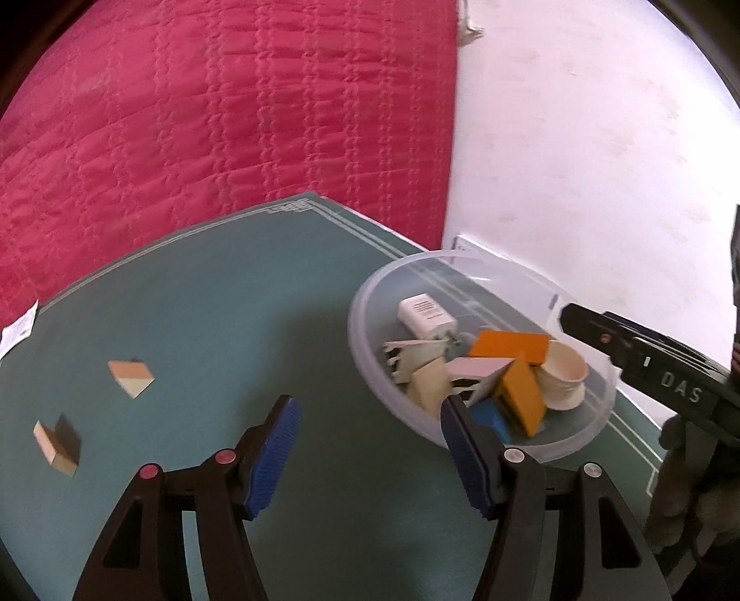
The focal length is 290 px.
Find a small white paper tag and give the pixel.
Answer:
(18, 328)

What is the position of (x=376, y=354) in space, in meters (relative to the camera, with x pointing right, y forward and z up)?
(0.003, 0.191, -0.020)

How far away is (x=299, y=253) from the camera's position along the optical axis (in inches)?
13.55

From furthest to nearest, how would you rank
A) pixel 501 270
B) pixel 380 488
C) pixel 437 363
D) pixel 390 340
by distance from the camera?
pixel 501 270
pixel 390 340
pixel 437 363
pixel 380 488

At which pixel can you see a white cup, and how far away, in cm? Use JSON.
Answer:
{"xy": [561, 372], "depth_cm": 18.2}

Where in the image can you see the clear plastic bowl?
(365,296)

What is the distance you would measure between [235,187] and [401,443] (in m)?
0.55

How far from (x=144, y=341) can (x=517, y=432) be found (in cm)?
33.8

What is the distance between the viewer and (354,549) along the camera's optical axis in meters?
0.12

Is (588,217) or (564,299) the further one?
(588,217)

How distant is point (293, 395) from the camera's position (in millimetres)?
193

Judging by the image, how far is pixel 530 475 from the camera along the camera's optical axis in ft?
0.20

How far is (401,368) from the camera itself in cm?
18.2

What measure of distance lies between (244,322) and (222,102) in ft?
1.48

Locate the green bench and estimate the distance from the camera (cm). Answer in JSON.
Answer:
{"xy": [222, 333], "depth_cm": 23.5}

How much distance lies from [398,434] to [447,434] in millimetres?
82

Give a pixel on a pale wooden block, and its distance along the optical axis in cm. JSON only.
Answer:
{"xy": [427, 386], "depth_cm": 17.4}

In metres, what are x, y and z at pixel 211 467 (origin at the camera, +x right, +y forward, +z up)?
(-0.046, 0.065, -0.041)

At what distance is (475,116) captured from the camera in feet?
2.12

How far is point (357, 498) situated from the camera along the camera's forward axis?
142 mm

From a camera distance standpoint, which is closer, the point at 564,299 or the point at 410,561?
the point at 410,561

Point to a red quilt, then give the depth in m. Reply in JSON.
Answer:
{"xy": [231, 115], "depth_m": 0.379}

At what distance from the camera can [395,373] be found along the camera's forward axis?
0.19 meters
